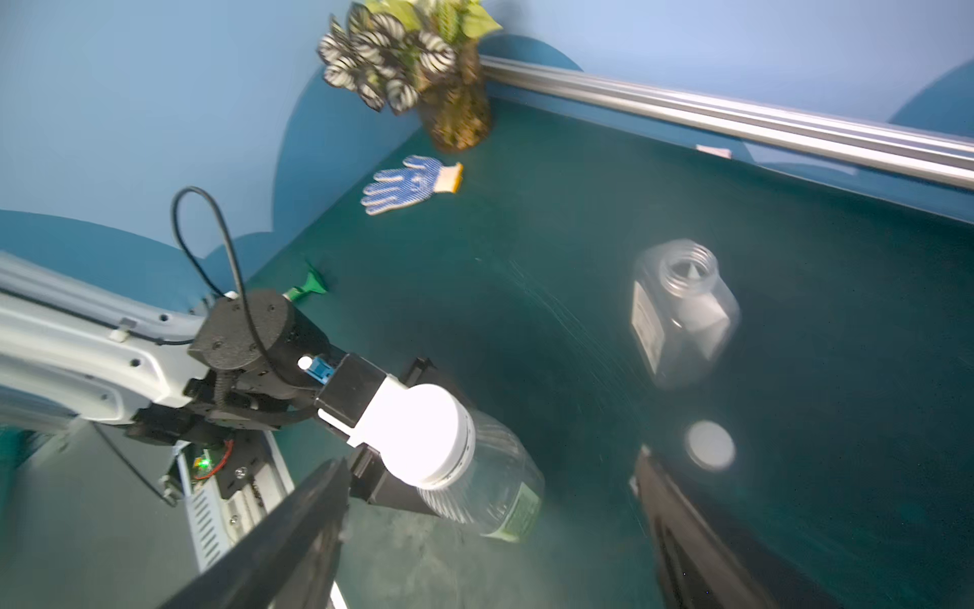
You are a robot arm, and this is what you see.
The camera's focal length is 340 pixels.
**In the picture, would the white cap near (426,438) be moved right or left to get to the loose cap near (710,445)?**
right

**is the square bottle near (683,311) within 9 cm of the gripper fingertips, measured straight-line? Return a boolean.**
false

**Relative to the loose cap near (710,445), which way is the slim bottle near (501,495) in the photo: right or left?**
left

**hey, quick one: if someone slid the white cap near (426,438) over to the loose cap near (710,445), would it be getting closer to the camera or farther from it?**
farther

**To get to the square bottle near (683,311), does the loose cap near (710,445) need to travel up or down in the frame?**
up

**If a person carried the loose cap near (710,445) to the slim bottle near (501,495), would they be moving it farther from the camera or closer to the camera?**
closer

